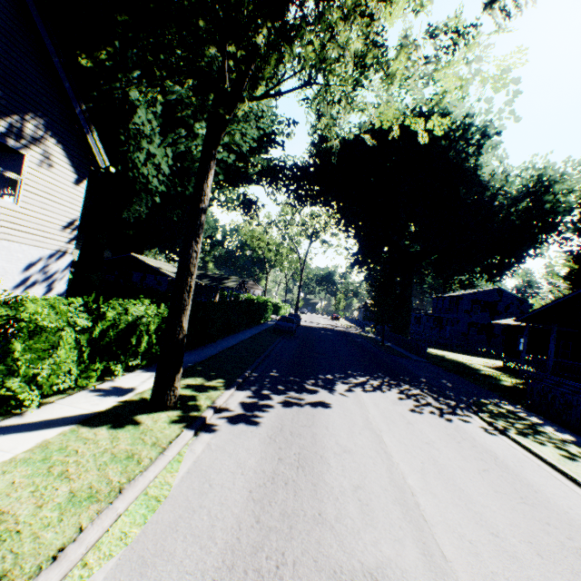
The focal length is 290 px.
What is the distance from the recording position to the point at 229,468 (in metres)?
5.20

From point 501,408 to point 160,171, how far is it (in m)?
20.7

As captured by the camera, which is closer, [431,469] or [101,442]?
[101,442]

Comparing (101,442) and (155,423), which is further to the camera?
(155,423)

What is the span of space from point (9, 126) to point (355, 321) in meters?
64.7

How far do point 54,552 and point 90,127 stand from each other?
11.1 metres

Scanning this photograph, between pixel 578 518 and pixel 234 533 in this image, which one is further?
pixel 578 518

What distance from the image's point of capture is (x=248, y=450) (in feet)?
19.4

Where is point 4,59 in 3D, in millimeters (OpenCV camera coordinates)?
(-7168, -5800, 7293)

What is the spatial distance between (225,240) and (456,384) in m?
49.2

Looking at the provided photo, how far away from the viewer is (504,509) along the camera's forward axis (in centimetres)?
530

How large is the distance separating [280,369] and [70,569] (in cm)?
1031

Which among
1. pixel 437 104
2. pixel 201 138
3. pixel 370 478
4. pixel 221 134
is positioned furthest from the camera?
pixel 201 138

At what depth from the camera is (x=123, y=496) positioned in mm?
4008

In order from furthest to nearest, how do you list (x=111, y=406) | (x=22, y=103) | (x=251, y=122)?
(x=251, y=122) > (x=22, y=103) > (x=111, y=406)

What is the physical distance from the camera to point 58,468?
14.2ft

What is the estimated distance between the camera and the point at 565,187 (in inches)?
906

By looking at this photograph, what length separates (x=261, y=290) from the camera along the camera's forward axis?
2945 inches

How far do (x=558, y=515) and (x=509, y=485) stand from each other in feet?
2.81

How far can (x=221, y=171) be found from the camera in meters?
19.5

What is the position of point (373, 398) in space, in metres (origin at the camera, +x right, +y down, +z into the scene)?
(3.13, 4.08, 10.93)

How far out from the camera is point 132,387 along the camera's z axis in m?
7.99

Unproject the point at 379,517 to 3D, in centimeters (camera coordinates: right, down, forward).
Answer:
(139, 356, 455)
